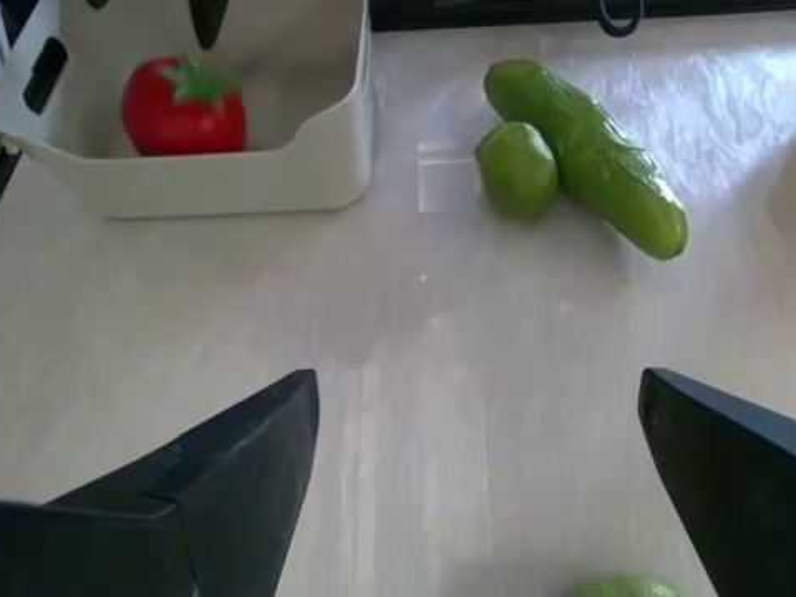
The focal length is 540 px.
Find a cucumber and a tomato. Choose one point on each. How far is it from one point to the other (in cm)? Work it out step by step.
Cucumber: at (611, 171), depth ≈ 28.9 cm
Tomato: at (183, 100), depth ≈ 30.0 cm
Offset across the image ≈ 24.0 cm
Depth offset = 30.0 - 28.9 = 1.1 cm
Distance = √(offset across the image² + depth offset²) = √(24.0² + 1.1²) = 24.0 cm
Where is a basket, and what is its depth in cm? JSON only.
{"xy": [289, 43], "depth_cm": 37.4}
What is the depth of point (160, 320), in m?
0.305
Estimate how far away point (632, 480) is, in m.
0.251
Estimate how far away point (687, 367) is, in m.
0.276
